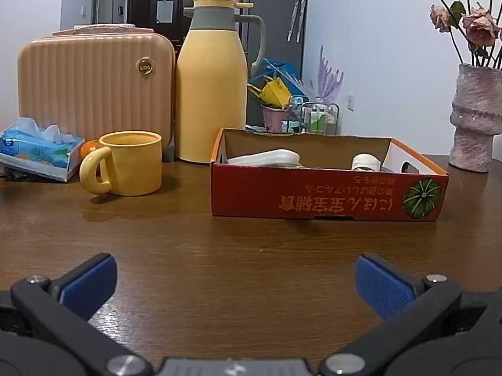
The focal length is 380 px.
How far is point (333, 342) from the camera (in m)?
0.262
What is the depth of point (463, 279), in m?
0.337
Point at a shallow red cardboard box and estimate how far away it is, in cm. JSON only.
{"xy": [327, 191], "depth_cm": 46.4}
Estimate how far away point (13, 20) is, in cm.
241.1
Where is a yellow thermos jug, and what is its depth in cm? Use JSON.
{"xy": [214, 81], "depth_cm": 66.1}
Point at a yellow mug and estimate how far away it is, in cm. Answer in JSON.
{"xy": [127, 169], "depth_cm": 51.4}
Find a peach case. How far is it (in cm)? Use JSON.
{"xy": [94, 86], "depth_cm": 63.3}
